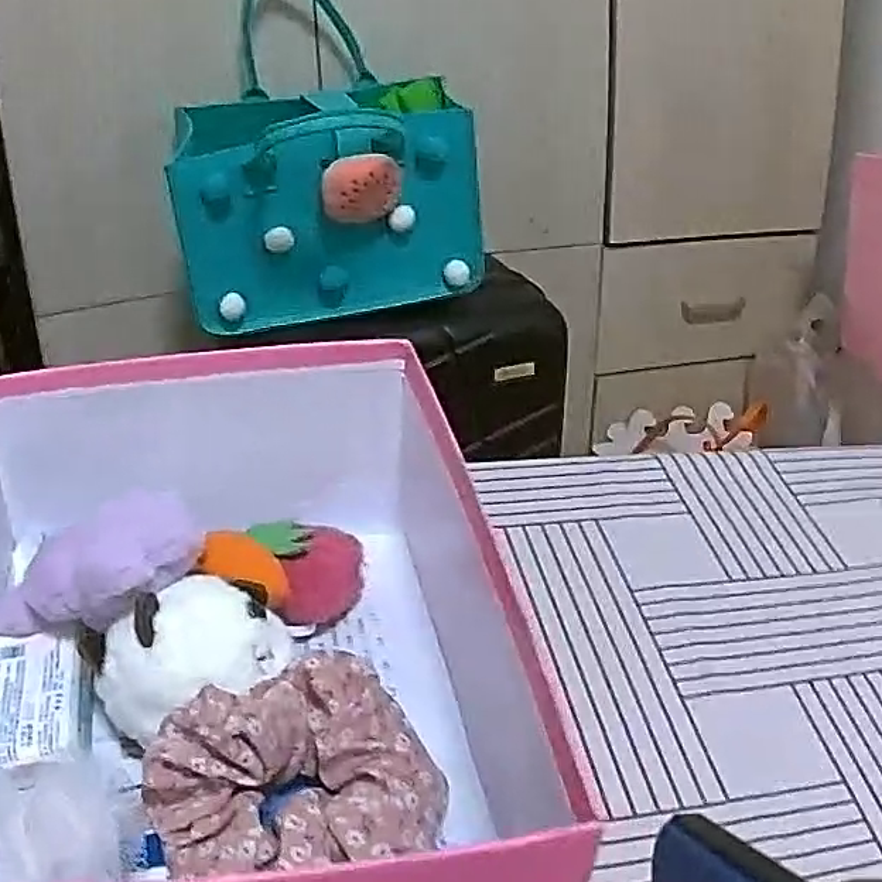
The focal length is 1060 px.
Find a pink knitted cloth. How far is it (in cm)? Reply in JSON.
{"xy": [327, 722], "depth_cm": 35.5}
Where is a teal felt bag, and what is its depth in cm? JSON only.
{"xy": [335, 200], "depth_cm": 91.5}
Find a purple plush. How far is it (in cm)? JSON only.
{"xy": [139, 544], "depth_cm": 39.0}
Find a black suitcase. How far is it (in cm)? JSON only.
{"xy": [492, 347], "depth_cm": 103.8}
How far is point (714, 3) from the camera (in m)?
1.059
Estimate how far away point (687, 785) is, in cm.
39.8
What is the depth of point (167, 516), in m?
0.405
